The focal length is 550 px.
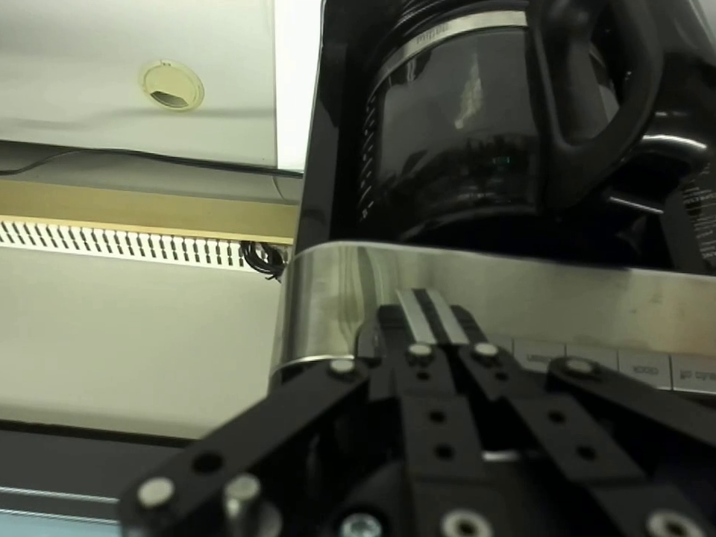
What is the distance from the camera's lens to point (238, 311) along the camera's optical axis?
24.50 inches

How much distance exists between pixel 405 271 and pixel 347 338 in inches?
1.30

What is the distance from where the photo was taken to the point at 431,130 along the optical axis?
279mm

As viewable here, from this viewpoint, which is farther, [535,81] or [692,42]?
[535,81]

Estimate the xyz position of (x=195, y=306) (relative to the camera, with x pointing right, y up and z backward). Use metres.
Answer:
(-0.189, -0.044, -0.621)

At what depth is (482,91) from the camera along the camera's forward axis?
0.909 feet

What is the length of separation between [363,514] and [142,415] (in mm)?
531

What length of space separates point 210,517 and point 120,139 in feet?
2.224

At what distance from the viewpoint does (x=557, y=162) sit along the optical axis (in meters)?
0.236

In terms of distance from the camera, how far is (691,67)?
199mm

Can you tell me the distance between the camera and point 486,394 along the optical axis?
0.116 metres

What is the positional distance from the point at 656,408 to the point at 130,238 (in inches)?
23.45

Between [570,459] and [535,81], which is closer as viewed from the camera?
[570,459]

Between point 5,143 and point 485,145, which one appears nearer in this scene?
point 485,145

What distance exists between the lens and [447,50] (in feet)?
0.970

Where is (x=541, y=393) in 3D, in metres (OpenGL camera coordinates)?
(0.035, -0.024, -0.109)

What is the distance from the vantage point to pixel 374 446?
12.6 centimetres

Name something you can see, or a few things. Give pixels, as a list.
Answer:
- dark glass carafe (454, 127)
